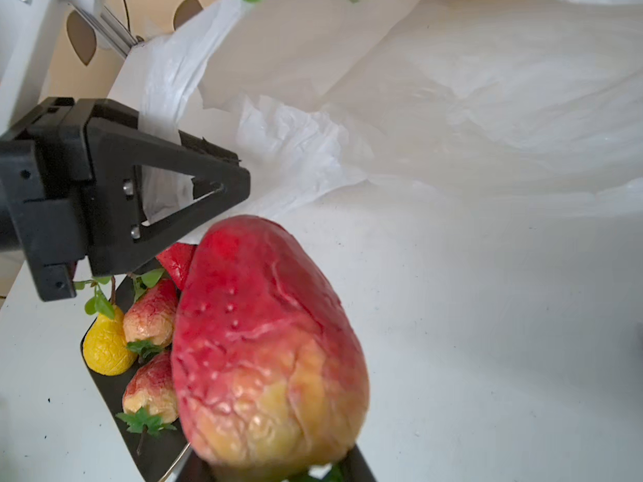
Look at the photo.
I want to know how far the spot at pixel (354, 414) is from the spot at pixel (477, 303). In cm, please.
I'd say 20.8 centimeters.

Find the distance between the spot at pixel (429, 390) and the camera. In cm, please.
24.8 centimeters, roughly.

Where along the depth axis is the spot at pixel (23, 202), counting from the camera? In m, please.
Somewhere near 0.117 meters.

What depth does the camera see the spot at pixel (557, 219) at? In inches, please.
It's about 10.3 inches away.

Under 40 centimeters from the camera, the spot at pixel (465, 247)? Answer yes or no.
Yes.

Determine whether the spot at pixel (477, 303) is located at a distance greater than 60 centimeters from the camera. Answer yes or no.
No.

